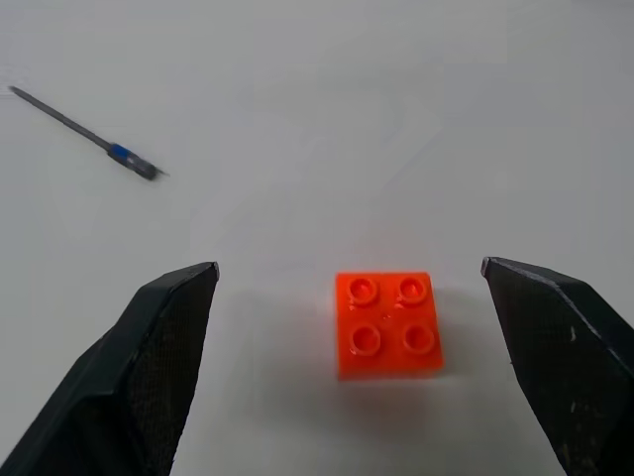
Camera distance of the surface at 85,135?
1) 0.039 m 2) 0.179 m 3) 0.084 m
2
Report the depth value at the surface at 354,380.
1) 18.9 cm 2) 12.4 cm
2
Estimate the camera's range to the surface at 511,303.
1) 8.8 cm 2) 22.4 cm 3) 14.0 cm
1
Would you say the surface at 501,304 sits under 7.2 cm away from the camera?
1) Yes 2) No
2
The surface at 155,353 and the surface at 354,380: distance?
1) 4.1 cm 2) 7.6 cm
2
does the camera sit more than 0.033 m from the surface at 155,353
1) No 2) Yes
2
